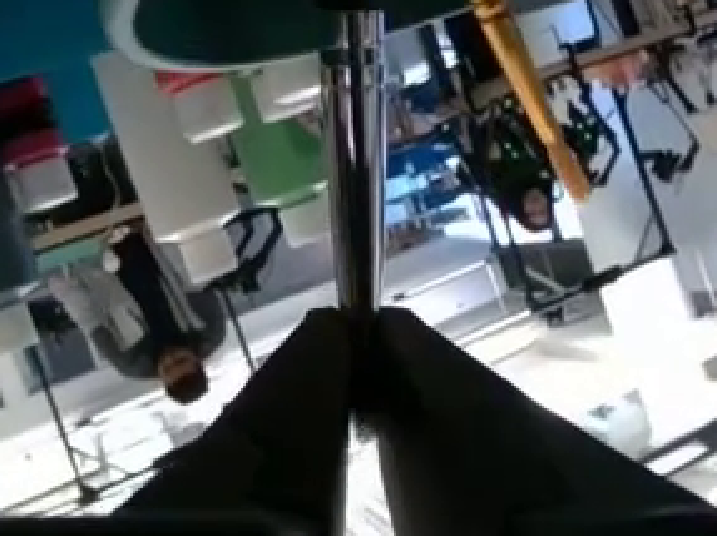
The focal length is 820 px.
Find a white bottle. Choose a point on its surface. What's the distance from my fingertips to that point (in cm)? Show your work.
Where the fingertips would meet: pixel (378, 350), depth ≈ 10.9 cm
White bottle: pixel (179, 169), depth ≈ 42.6 cm
Ahead = object depth - fingertip depth = 42.6 - 10.9 = 31.7 cm
Right of the fingertips ≈ -7.3 cm
Down from the fingertips ≈ -4.0 cm
Total distance = √(ahead² + right² + down²) = √(31.7² + (-7.3)² + (-4.0)²) = 32.8 cm
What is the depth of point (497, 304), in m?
4.30
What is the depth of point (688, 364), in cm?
416.9
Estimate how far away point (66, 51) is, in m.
0.29
